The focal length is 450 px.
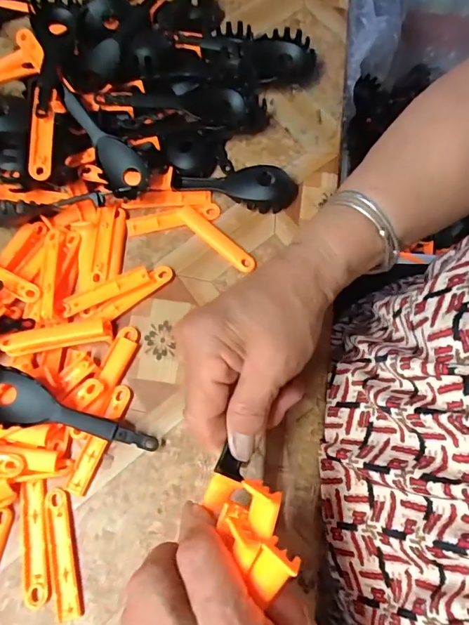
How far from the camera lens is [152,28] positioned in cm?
38.9

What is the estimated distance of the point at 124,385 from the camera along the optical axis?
1.056 feet

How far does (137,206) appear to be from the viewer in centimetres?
37.1

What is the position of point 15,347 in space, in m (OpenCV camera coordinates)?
(-0.158, 0.025, 0.324)

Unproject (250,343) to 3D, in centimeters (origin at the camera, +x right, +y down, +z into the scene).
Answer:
(0.8, 1.6, 23.0)

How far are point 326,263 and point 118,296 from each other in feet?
0.541

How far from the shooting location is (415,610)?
20.8 cm

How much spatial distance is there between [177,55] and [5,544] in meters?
0.407

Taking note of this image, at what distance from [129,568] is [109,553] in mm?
16

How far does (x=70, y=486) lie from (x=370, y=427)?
0.199 m

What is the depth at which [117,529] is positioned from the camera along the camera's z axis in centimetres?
29.1

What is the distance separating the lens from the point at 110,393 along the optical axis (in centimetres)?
31.7

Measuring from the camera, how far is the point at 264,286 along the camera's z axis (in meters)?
0.242

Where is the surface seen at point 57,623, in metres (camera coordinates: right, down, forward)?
(-0.108, 0.190, 0.273)

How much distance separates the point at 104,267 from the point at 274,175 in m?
0.152

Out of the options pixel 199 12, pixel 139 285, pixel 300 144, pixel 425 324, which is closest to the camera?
pixel 425 324

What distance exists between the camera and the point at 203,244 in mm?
360

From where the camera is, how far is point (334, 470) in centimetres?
27.9

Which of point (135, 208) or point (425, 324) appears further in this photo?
point (135, 208)

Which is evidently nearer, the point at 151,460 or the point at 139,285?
the point at 151,460

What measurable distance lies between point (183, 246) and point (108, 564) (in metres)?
0.230

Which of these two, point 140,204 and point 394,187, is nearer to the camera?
point 394,187

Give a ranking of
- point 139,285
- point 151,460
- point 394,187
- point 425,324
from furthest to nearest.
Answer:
point 139,285 > point 151,460 > point 394,187 > point 425,324
